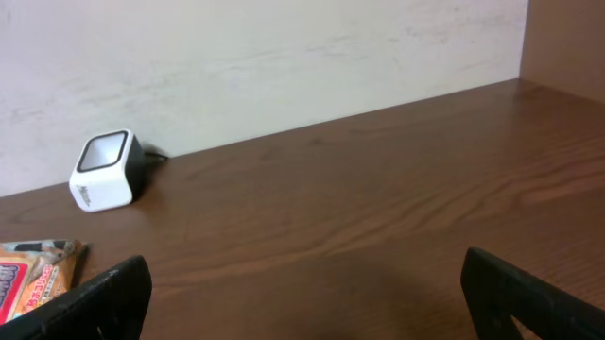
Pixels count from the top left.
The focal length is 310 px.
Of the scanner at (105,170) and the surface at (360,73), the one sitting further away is the surface at (360,73).
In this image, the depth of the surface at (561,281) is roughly 24.3 cm.
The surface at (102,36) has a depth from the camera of 48.3 cm.
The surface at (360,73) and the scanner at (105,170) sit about 44.9 cm from each other.
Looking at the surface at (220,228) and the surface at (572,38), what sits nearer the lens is the surface at (220,228).
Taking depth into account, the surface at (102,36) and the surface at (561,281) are 65.0 cm apart.
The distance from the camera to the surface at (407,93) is 58.6 cm.
